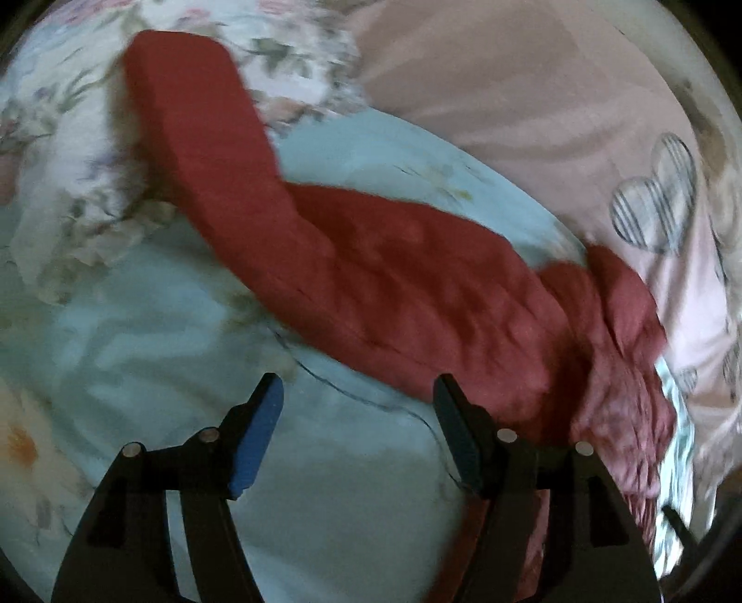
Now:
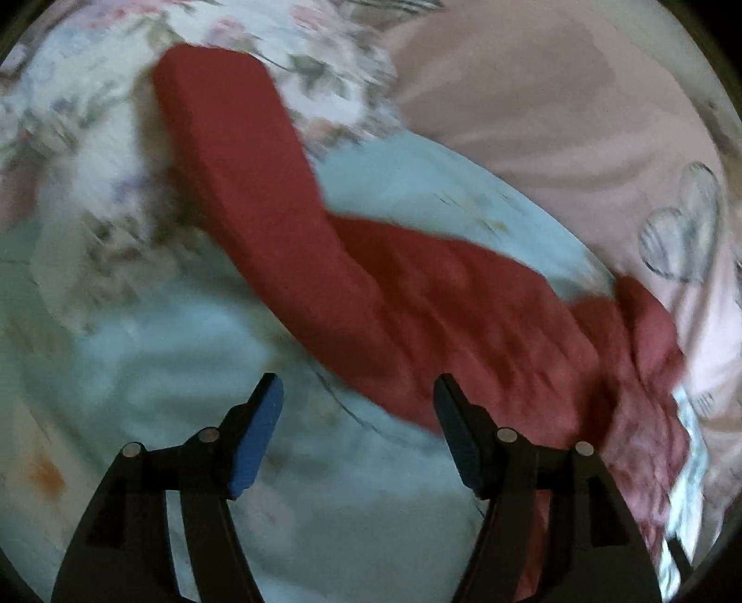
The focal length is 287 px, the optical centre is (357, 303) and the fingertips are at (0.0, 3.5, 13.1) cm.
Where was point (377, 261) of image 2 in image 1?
[332, 222]
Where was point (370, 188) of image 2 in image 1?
[331, 161]
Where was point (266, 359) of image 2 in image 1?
[225, 317]
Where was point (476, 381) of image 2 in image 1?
[434, 336]
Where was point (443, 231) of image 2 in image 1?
[403, 198]
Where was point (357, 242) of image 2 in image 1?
[313, 207]
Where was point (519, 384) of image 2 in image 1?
[481, 341]
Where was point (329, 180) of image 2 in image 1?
[290, 154]
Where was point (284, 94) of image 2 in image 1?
[247, 75]
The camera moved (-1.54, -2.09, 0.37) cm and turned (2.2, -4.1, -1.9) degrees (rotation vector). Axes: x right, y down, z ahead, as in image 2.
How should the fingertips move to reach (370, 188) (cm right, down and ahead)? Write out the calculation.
Same point in image 1: (331, 161)
Lens distortion: too large to triangulate
Estimated depth ~ 26.6 cm
Right of the camera ~ 1.2 cm
Down from the camera ~ -11.3 cm
Offset = (right, down, depth) - fingertips = (1.2, -11.3, 26.6) - (0.0, 3.5, 13.1) = (1.2, -14.8, 13.5) cm
Is that point where the fingertips would close? no
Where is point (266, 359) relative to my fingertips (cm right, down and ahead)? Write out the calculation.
Same point in image 1: (225, 317)
Lens distortion: small
With the camera's turn undone = (225, 317) rotated by (-2.2, 4.1, 1.9) degrees = (248, 324)
Disparity in y = 324 - 359 = -35 px
Pixels from centre = 324 - 303 = 21 px
Depth = (focal length * move down - pixels from centre * move ahead) / disparity = (287 * (-2.09) - 21 * 0.37) / (-35) = (-599.83 - 7.77) / (-35) = -607.6 / (-35) = 17.4 cm
Right of the camera ~ -5.8 cm
Down from the camera ~ 3.5 cm
Offset = (right, down, depth) - fingertips = (-5.8, 3.5, 17.4) - (0.0, 3.5, 13.1) = (-5.8, 0.0, 4.3) cm
Is that point where the fingertips would close? no
